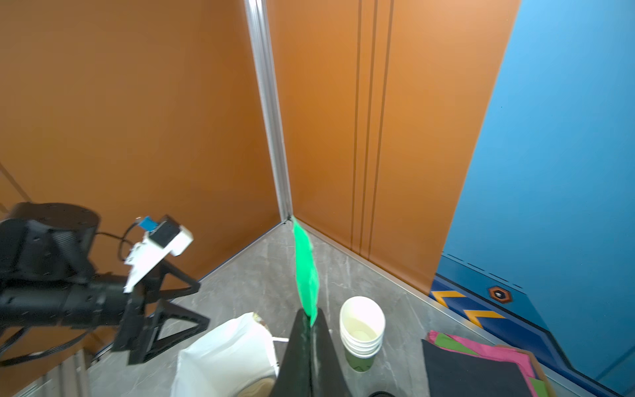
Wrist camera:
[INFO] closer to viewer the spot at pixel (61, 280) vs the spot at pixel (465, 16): spot at pixel (61, 280)
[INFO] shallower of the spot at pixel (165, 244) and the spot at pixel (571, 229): spot at pixel (165, 244)
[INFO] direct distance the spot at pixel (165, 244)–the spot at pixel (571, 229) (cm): 66
